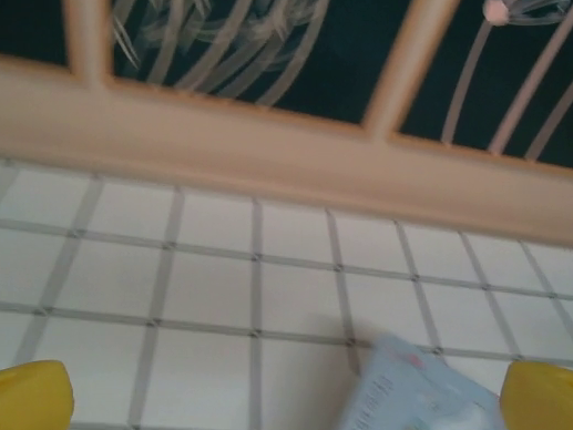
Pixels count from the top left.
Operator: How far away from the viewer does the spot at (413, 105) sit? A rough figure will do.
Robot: 54 cm
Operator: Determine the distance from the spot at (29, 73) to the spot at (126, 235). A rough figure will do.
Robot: 22 cm
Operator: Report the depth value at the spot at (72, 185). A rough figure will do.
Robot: 52 cm
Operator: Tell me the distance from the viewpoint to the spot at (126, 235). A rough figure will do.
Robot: 49 cm
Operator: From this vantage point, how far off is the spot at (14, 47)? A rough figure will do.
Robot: 47 cm
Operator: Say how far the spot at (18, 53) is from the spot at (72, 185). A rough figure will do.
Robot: 15 cm
